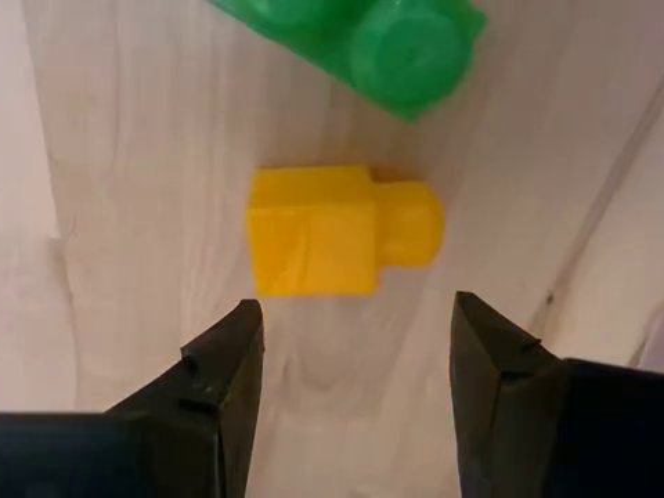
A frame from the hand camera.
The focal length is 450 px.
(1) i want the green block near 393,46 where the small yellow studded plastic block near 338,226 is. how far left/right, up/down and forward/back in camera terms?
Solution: Left: 0.008 m, down: 0.037 m, forward: 0.029 m.
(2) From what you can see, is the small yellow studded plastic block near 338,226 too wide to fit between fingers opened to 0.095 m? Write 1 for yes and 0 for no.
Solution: 0
